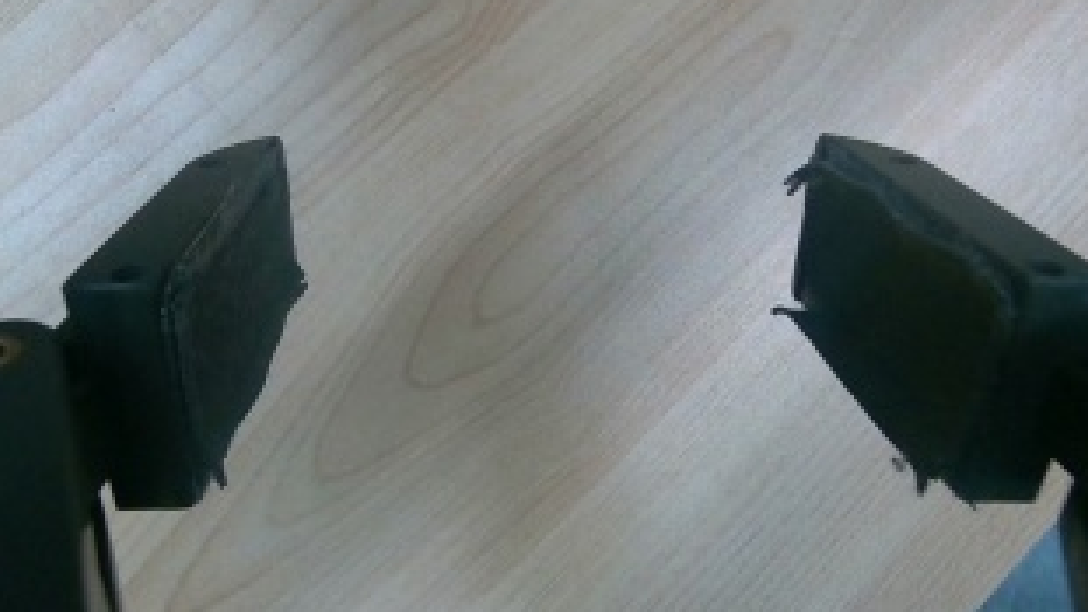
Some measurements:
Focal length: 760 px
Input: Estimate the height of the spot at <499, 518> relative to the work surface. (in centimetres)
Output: about 0.0 cm
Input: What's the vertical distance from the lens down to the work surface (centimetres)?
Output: about 18.0 cm
